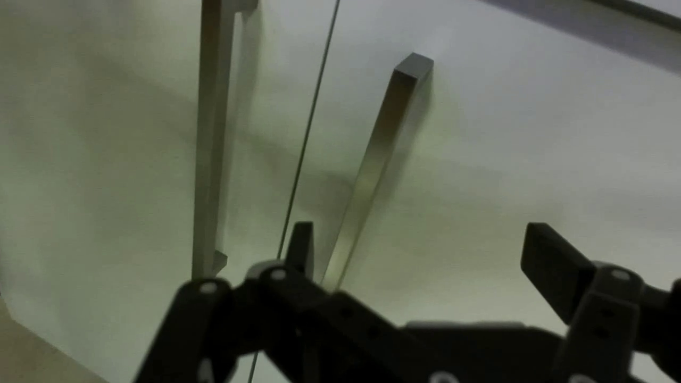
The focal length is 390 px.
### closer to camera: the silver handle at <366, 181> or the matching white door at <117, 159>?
The silver handle is closer to the camera.

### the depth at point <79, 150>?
The camera is 36.9cm from point <79, 150>.

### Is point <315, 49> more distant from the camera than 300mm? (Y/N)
N

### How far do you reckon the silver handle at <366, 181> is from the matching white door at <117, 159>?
Approximately 25.7cm.

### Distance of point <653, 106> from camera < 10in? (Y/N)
Y

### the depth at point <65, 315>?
It's roughly 62.2cm from the lens.

